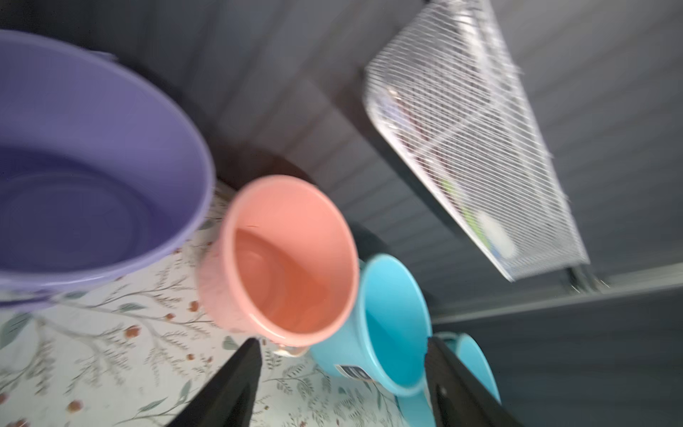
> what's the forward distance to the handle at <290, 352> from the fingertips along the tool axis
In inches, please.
That'd be 4.7 in.
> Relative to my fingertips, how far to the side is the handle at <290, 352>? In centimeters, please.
About 6.0 cm left, I think.
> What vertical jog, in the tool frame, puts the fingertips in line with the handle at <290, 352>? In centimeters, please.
Move the gripper 17.6 cm down.
